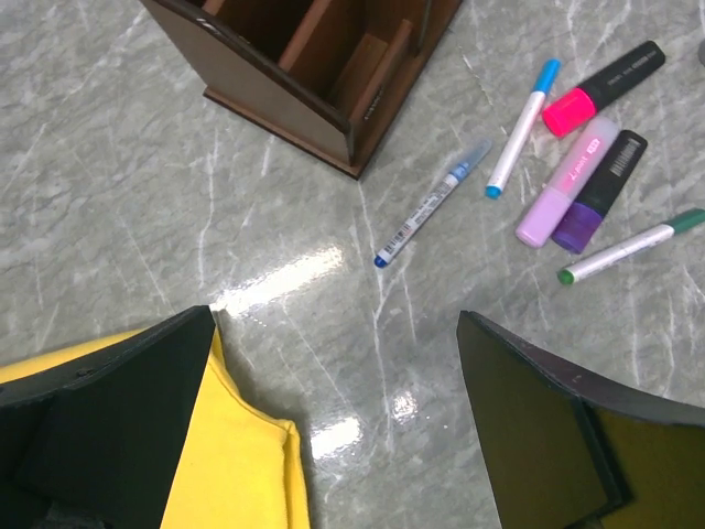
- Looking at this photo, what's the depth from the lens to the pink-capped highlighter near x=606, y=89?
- ~0.334 meters
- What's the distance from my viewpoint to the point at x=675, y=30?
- ~0.350 meters
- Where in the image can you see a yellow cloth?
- x=243, y=464
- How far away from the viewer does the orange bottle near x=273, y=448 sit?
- Orange bottle not visible
